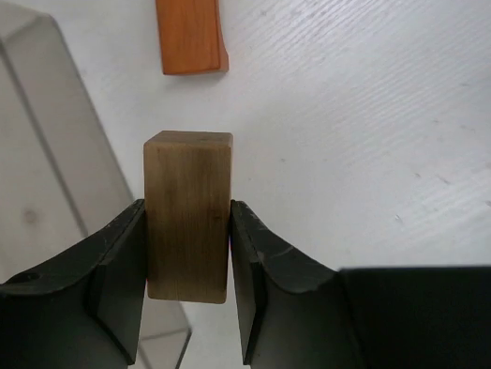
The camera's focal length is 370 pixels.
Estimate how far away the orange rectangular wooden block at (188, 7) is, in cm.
17.6
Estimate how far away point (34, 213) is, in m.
0.251
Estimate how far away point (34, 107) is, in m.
0.212
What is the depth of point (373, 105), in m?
0.191
